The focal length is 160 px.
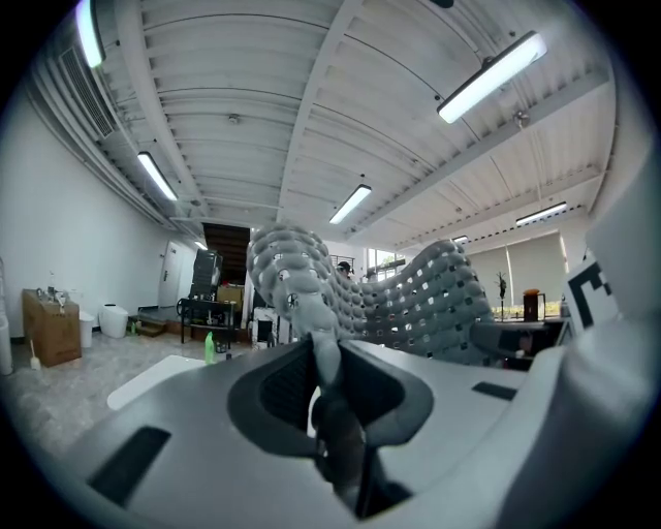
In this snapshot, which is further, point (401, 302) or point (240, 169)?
point (240, 169)

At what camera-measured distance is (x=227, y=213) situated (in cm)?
304.7

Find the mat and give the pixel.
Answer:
(311, 289)

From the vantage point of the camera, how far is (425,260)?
200 millimetres

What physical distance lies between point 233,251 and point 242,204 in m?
1.629

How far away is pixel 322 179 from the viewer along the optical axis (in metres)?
2.176

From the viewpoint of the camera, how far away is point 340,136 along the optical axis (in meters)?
1.456

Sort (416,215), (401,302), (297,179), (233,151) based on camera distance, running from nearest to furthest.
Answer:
1. (401,302)
2. (233,151)
3. (297,179)
4. (416,215)

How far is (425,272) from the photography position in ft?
0.643

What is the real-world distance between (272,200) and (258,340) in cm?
262.7

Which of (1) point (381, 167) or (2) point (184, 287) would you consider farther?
(2) point (184, 287)

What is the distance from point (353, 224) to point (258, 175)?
233.1cm

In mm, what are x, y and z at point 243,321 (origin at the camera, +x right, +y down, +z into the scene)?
(-1811, 1218, 2953)

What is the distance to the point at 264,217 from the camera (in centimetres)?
335.2

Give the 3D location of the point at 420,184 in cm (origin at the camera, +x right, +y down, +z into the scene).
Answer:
(138.7, -120.9, 199.2)

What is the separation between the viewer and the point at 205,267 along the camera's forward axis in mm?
2930

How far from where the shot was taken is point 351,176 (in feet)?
6.856

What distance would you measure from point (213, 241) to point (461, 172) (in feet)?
17.198
